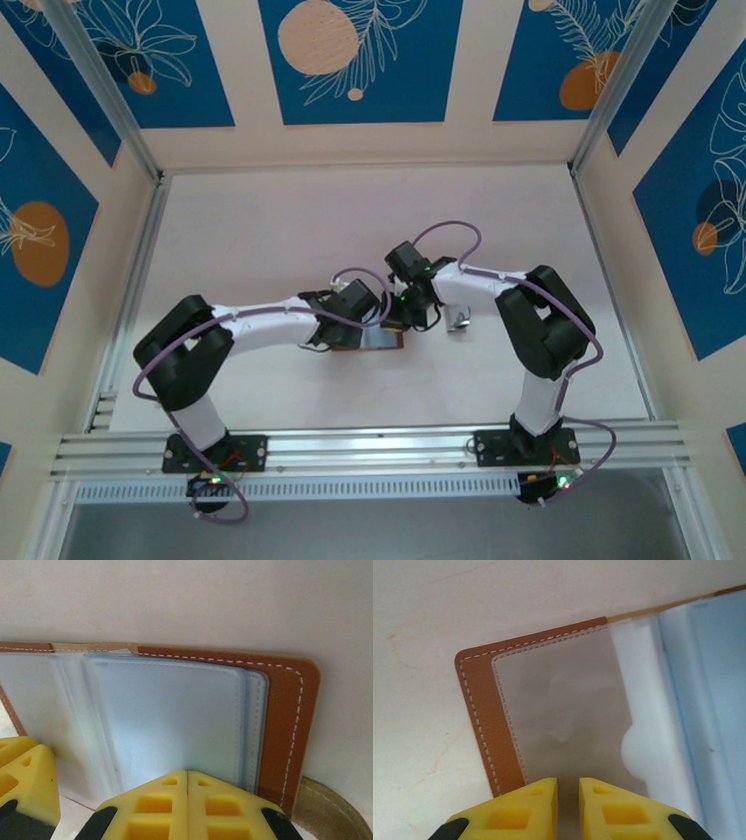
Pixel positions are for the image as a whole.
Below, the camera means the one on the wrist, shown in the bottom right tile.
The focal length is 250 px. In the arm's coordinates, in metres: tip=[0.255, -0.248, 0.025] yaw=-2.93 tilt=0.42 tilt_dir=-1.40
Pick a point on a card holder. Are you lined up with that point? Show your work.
Card holder: at (483, 725)
Going straight down, the gripper lands at: (567, 781)
Gap right in the picture ≈ -0.034 m
Gap up in the picture ≈ 0.024 m
Picture right, in the arm's axes = (cos(yaw), sin(yaw)) = (cos(-2.93), sin(-2.93)) = (-0.978, -0.210)
Picture up, in the arm's axes = (-sin(yaw), cos(yaw)) = (0.210, -0.978)
Move = gap right * picture right + gap up * picture up = -0.034 * (-0.978, -0.210) + 0.024 * (0.210, -0.978) = (0.038, -0.016) m
Goal = tip + move = (0.255, -0.248) + (0.038, -0.016) = (0.293, -0.264) m
Length of the move = sqrt(0.038^2 + (-0.016)^2) = 0.041 m
Lined up (within 0.02 m)? 0.041 >= 0.02, so no
